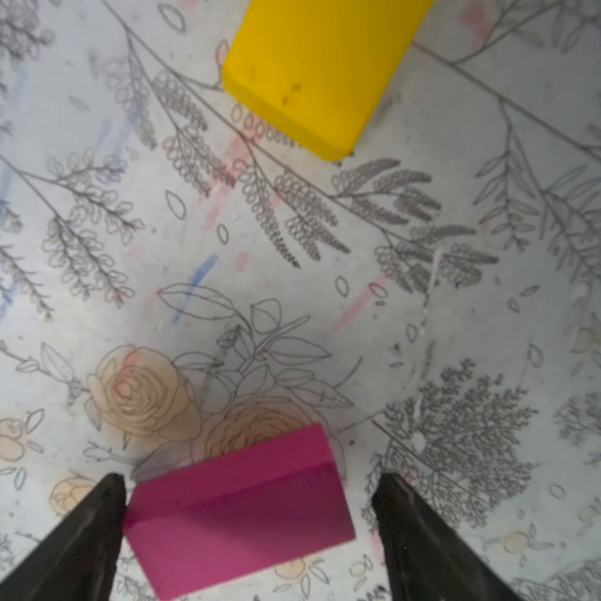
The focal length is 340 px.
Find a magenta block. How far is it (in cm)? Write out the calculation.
Pixel: (251, 509)
Endpoints: (133, 548), (340, 480)
Apparent span = √((340 - 133)² + (548 - 480)²) = 218 px
True span ≈ 6.0 cm
Distance from the camera = focal length × true span / apparent span = 340 × 6.0 / 218 = 9.4 cm
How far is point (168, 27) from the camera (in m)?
0.074
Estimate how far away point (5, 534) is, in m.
0.106
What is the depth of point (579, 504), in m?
0.117
